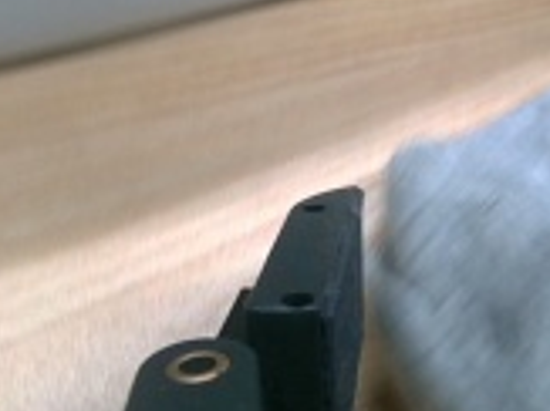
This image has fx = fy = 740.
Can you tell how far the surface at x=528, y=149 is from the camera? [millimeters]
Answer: 143 mm.
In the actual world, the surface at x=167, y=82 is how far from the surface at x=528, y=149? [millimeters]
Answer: 74 mm.
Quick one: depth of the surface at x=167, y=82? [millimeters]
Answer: 155 mm.
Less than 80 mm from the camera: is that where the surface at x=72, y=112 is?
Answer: No.
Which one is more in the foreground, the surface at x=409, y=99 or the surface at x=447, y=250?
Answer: The surface at x=447, y=250.
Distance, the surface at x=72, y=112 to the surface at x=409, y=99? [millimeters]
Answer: 68 mm.
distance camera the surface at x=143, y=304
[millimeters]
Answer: 125 mm.
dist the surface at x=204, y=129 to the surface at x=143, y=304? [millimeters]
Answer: 40 mm.
